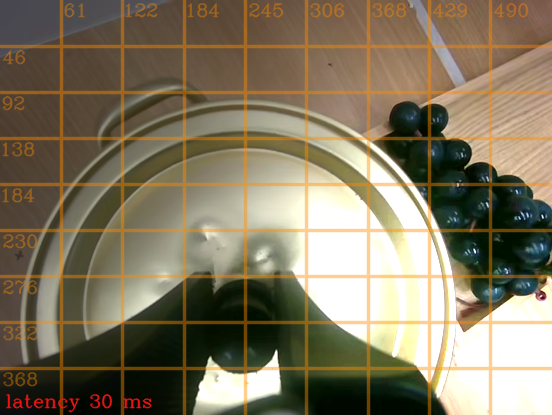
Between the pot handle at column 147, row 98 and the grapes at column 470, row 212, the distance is 197 millimeters.
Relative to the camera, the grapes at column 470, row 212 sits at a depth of 213 millimeters.
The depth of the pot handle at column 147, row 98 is 135 millimeters.
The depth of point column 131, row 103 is 133 millimeters.
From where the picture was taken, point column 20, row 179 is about 203 millimeters away.
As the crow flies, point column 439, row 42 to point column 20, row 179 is 327 millimeters.
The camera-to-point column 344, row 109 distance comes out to 255 millimeters.
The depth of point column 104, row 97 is 219 millimeters.
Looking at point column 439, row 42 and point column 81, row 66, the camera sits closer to point column 81, row 66.
